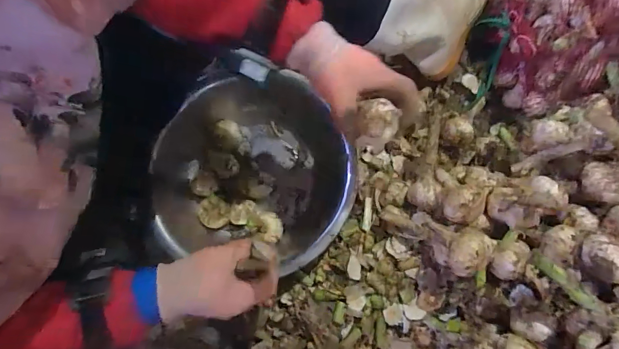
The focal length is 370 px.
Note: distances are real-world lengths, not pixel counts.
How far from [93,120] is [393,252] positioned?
0.425 m

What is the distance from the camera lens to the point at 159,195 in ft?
1.954

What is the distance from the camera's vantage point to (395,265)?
0.547m

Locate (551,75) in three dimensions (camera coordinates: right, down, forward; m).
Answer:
(0.383, -0.157, 0.585)

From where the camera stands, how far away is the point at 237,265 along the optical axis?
386mm

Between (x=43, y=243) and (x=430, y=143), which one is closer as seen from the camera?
(x=43, y=243)

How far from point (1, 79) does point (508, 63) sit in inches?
27.42

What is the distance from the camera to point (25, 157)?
0.245 metres

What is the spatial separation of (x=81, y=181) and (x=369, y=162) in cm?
43.9

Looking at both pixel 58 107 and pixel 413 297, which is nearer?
pixel 58 107

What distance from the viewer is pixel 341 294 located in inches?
21.20

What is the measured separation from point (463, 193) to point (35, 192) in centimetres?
46.0

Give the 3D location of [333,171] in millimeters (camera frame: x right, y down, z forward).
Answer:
(40, -4, 616)

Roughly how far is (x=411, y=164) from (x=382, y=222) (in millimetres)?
125

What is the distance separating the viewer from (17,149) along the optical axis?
0.237 meters

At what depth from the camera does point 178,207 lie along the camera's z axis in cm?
60.0

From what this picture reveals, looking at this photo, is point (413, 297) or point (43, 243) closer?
point (43, 243)

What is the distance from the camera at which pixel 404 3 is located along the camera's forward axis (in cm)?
60.5

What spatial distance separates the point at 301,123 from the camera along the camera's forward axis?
2.067ft

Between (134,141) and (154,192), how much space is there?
0.086 metres

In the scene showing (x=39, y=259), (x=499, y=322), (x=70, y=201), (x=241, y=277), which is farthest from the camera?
(x=499, y=322)

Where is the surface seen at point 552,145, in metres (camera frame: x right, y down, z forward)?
(0.328, -0.039, 0.498)

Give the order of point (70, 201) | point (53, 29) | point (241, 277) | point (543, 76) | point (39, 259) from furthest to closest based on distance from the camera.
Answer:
point (543, 76), point (241, 277), point (70, 201), point (39, 259), point (53, 29)
